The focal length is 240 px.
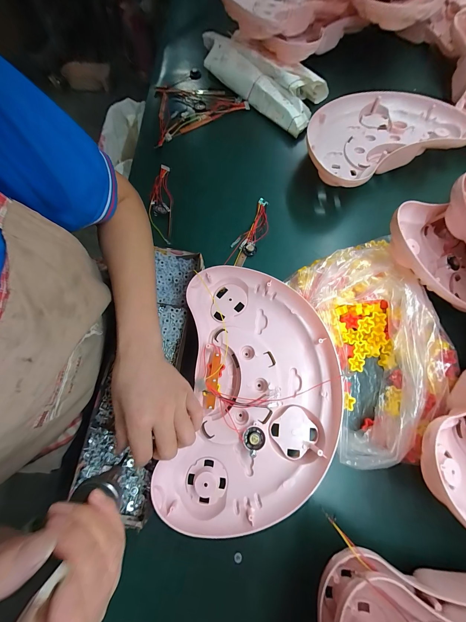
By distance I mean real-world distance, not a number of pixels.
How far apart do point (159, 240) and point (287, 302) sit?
0.889 ft

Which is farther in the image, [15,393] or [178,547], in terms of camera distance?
[178,547]

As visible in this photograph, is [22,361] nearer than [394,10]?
Yes

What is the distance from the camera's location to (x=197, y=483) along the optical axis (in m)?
0.304

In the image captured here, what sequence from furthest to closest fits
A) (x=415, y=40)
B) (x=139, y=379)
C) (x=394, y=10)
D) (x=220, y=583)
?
(x=415, y=40), (x=394, y=10), (x=220, y=583), (x=139, y=379)

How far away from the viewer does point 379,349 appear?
397 millimetres

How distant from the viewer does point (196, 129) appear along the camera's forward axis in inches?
21.87

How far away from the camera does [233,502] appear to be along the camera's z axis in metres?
0.303

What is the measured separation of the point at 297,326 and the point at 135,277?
0.798ft

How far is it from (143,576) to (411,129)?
3.065ft

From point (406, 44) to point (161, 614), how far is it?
1.282 metres

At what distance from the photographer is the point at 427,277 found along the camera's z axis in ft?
1.206

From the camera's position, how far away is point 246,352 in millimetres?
377

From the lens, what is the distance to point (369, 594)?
26.4 centimetres

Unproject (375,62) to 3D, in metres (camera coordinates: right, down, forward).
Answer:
(0.393, -0.685, 0.665)

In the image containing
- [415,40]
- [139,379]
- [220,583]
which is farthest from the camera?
[415,40]

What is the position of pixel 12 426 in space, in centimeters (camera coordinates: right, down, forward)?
(-17.7, 9.3, 19.4)

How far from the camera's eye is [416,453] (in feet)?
1.117

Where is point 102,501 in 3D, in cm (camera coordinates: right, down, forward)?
(-9.9, 14.5, 18.4)

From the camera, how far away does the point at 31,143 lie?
199 mm

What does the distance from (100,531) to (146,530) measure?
0.732 ft

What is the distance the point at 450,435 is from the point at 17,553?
441 millimetres
